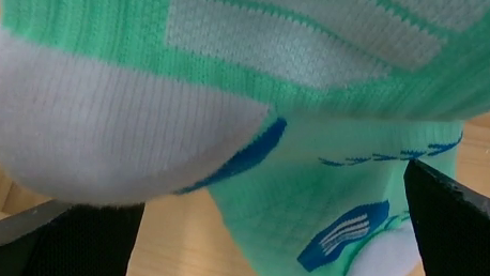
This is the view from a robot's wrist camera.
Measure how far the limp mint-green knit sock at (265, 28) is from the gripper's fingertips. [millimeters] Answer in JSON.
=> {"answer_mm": 87}
